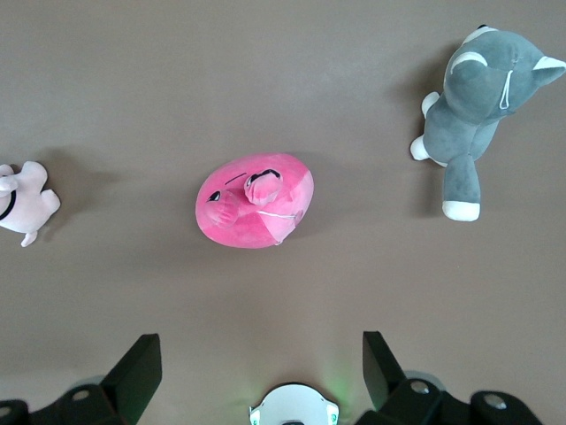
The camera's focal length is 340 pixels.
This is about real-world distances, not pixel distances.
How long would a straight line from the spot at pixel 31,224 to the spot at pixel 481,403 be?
68.6 centimeters
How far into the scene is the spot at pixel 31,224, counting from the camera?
57.7 centimeters
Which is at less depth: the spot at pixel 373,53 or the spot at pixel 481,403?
the spot at pixel 481,403
